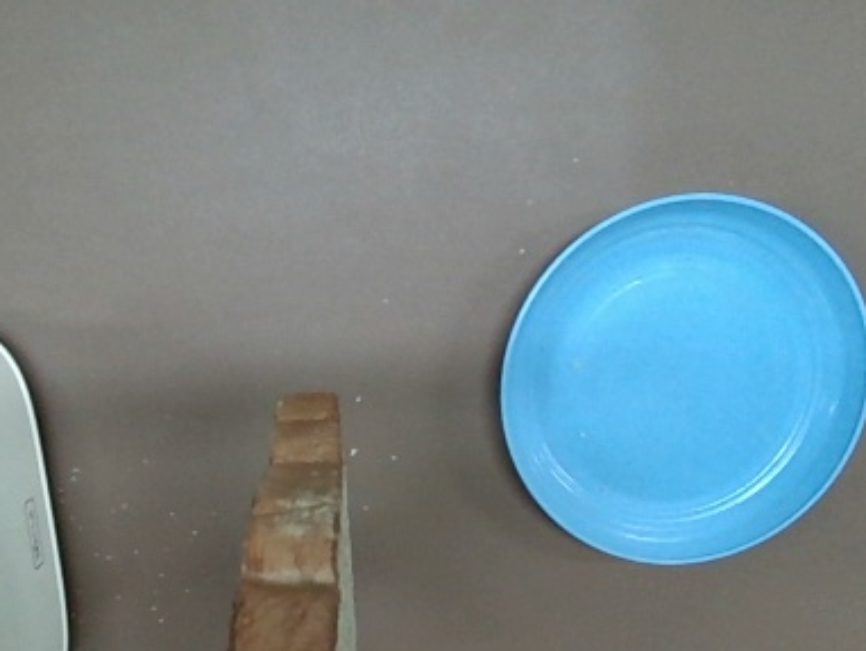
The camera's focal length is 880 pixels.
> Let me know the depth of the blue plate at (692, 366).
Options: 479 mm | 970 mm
479 mm
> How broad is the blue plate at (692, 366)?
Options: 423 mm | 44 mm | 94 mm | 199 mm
199 mm
